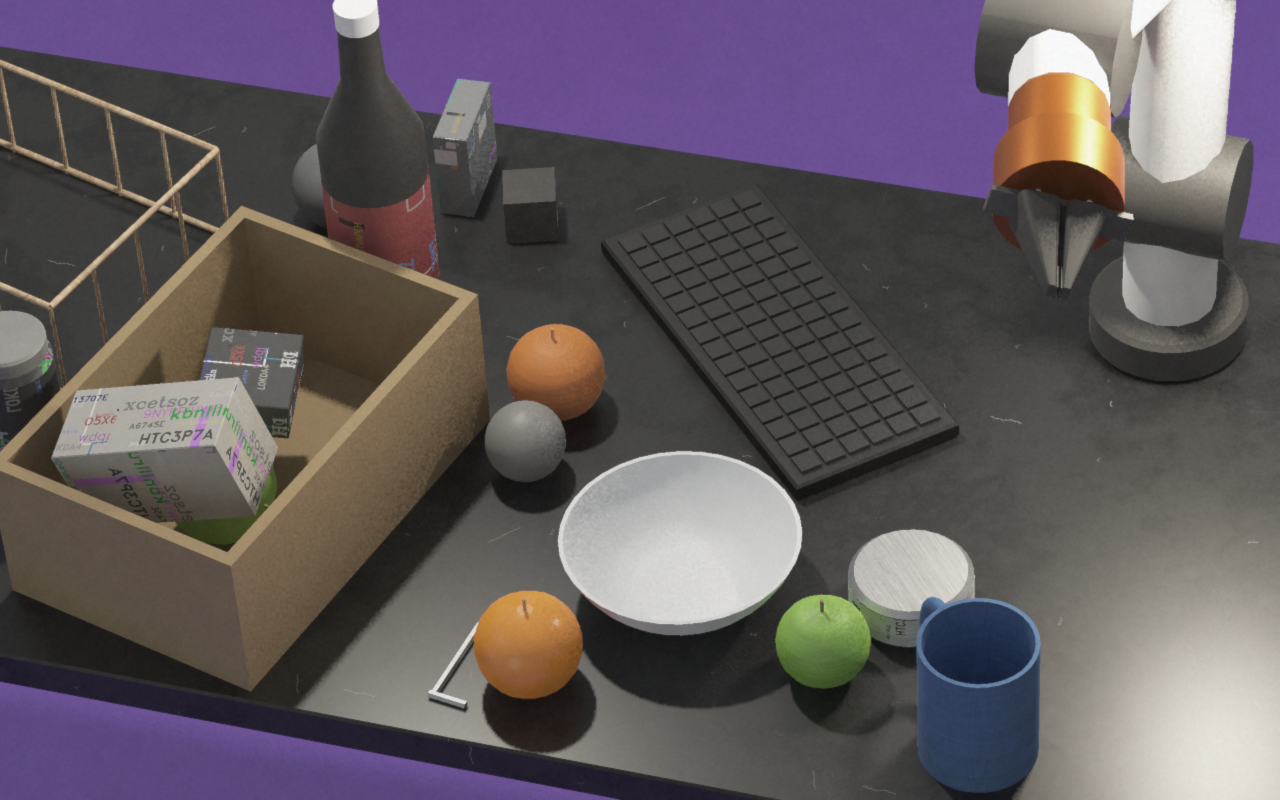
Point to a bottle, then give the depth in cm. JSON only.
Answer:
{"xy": [374, 153], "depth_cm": 317.9}

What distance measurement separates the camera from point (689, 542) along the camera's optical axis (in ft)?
10.360

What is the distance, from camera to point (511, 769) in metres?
3.044

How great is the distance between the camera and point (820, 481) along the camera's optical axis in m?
3.186

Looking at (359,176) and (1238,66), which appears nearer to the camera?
(359,176)

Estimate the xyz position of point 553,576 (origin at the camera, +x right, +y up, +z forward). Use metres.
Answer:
(-0.059, -0.121, 3.147)

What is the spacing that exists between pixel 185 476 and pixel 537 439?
26.2 centimetres

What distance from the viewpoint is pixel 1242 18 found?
4.951m

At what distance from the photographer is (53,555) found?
3107 millimetres

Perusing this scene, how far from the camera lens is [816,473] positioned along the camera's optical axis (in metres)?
3.187

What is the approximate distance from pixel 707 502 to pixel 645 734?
0.661 ft

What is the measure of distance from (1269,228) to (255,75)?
1.107 meters

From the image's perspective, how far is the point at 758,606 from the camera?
10.058ft

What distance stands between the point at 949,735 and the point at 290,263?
62.5 centimetres

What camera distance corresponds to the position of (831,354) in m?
3.272

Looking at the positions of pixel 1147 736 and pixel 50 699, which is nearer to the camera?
pixel 1147 736

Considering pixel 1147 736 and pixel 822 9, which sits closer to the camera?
pixel 1147 736

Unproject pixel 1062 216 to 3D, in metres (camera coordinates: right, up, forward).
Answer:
(0.270, 0.117, 2.932)

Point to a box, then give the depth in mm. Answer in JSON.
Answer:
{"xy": [259, 370], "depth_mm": 3165}
